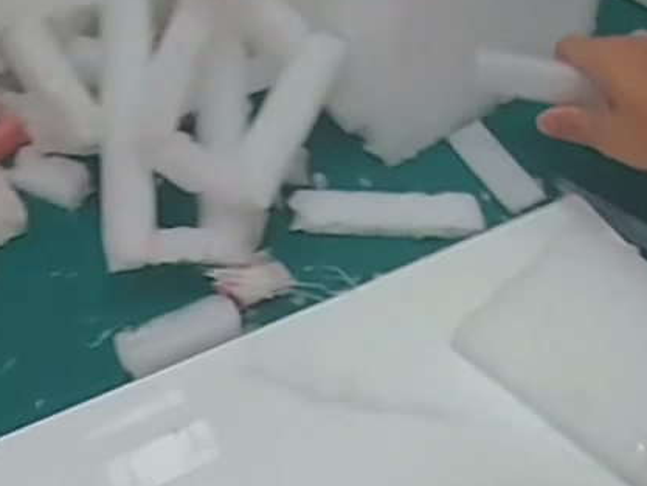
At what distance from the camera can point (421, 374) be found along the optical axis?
18.54 inches

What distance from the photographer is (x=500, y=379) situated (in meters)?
0.457

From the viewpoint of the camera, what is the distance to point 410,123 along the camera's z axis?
1.889 ft

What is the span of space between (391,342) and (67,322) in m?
0.187

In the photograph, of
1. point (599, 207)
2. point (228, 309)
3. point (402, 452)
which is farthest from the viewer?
point (599, 207)

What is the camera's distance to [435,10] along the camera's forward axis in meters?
0.527

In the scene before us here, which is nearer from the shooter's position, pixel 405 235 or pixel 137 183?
pixel 137 183

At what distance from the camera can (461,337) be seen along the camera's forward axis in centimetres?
47.8

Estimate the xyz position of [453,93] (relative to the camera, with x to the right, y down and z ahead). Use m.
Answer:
(0.087, -0.100, 0.572)

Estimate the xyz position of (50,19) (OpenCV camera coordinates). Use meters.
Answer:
(-0.152, -0.125, 0.490)

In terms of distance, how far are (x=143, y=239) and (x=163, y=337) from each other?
5.6 centimetres

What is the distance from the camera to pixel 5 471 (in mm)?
436

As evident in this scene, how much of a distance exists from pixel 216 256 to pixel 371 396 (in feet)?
0.379

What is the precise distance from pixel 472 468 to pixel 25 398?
0.788ft

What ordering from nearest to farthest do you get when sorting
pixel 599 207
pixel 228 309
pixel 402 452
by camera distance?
pixel 402 452 → pixel 228 309 → pixel 599 207

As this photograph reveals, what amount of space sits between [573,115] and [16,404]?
35.2 cm

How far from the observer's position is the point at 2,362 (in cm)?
49.7

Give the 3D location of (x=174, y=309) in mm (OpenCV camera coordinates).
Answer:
(-83, 37, 494)

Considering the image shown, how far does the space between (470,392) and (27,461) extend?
0.225 metres

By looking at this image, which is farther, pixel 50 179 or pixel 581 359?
pixel 50 179

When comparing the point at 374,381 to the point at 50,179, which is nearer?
the point at 374,381

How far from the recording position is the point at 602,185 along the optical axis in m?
0.584

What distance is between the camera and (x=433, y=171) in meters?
0.588
